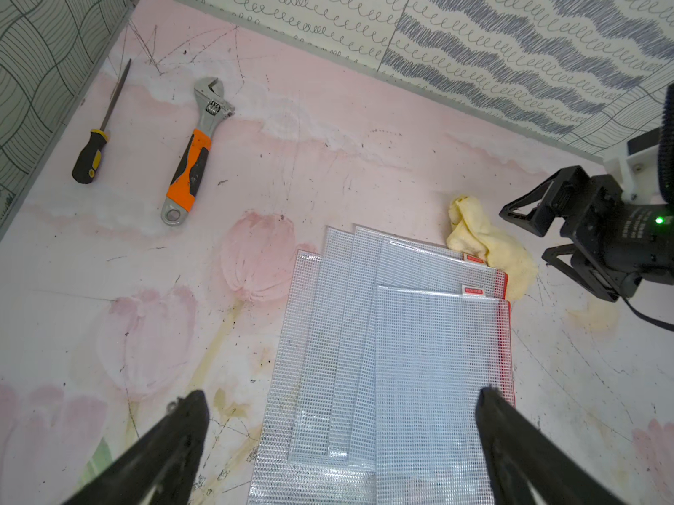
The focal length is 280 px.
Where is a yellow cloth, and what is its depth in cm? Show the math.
Location: (475, 237)
Opposite edges: (449, 209), (527, 289)
Size in pixels = sqrt((527 - 449)**2 + (289 - 209)**2) = 112 px
True size ~ 15.2 cm
Distance = focal length * true size / size in pixels = 280 * 15.2 / 112 = 38.0 cm
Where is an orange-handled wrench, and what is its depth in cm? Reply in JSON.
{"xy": [209, 90], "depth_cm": 36.8}
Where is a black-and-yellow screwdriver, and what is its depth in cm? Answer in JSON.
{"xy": [88, 162], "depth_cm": 29.7}
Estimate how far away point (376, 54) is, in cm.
48.0
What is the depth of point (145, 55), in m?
0.37
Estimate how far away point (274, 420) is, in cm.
28.4
